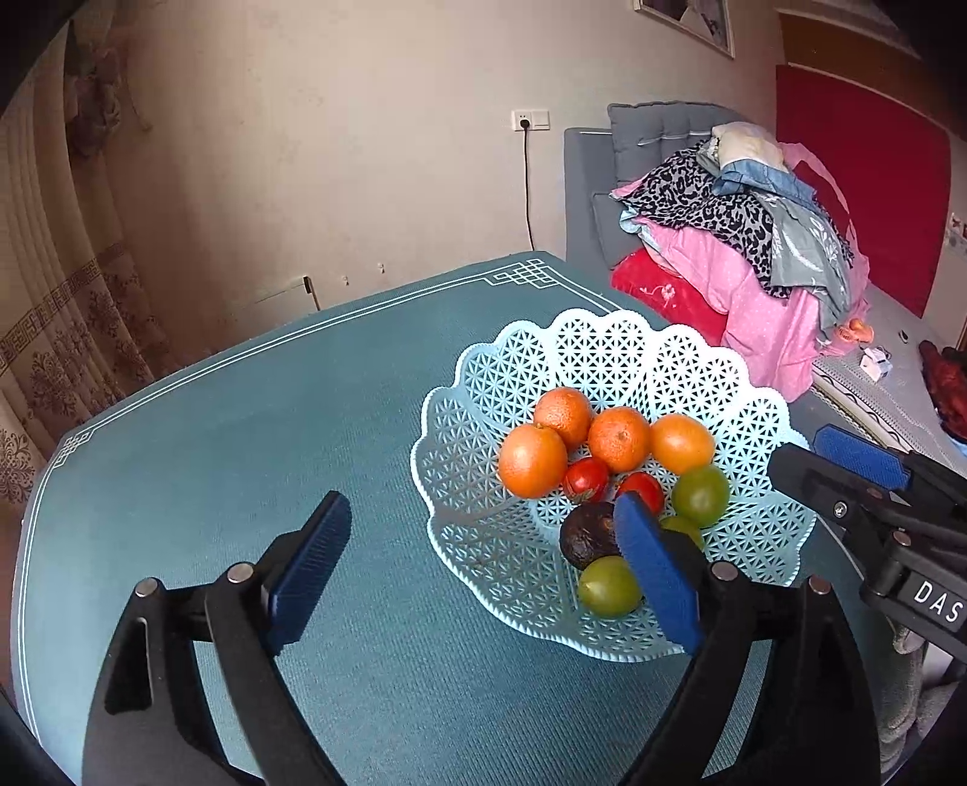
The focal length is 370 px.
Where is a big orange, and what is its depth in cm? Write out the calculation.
Pixel: (531, 461)
Edge pixels: (525, 499), (540, 425)
Apparent span = sqrt((540 - 525)**2 + (499 - 425)**2) = 76 px
Physical span ~ 4.0 cm
Depth = focal length * physical span / apparent span = 370 * 4.0 / 76 = 19.5 cm
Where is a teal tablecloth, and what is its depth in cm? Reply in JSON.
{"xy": [272, 454], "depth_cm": 24.9}
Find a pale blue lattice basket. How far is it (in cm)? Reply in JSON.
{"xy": [604, 339], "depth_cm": 24.9}
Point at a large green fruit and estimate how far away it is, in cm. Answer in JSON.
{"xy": [700, 496], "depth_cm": 16.5}
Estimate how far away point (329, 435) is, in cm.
26.1
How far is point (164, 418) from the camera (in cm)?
28.5
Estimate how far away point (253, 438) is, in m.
0.26
